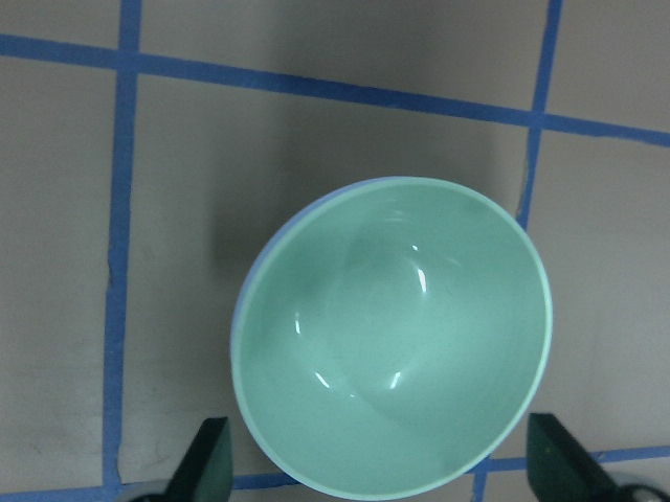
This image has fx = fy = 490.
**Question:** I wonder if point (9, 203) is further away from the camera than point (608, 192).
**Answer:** No.

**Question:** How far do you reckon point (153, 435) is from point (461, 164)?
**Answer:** 248 mm.

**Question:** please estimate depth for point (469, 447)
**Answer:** 243 mm.

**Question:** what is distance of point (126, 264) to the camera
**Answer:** 266 mm.

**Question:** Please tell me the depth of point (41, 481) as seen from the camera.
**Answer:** 273 mm.

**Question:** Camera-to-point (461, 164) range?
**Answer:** 304 mm.

